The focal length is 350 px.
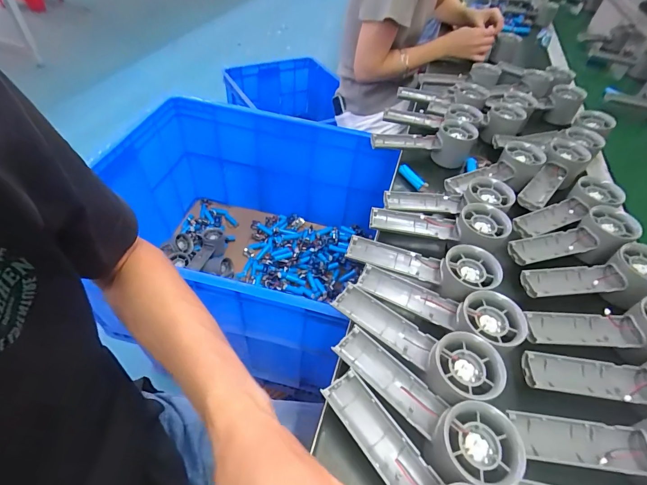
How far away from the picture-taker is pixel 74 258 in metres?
0.259

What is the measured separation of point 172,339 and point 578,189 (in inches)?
20.79

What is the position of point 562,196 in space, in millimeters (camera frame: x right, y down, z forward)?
(334, -64, 494)

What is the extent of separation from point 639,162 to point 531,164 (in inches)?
19.58

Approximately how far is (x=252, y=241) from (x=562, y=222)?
0.707 metres

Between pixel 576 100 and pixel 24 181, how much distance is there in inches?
31.54

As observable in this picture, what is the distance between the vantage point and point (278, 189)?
0.949 m

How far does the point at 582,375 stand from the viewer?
1.060ft

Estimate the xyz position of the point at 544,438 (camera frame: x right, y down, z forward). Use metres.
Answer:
(0.183, 0.162, 0.292)

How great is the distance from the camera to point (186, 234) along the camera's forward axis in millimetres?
905

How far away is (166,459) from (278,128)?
0.647 m

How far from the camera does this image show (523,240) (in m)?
0.433

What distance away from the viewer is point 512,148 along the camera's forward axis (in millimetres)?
524

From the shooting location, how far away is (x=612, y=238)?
0.417m

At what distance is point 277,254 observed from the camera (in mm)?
900

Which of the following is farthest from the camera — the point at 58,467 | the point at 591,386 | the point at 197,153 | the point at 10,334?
the point at 197,153

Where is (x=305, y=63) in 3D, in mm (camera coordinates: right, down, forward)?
(-76, -761, 1501)

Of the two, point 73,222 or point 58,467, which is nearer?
point 73,222

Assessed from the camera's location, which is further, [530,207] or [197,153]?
[197,153]

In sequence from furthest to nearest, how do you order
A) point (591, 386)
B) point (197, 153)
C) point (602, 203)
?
point (197, 153) > point (602, 203) > point (591, 386)

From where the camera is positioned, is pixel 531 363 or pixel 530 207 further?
pixel 530 207

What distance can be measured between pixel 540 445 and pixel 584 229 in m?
0.277

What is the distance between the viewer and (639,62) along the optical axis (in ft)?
2.811
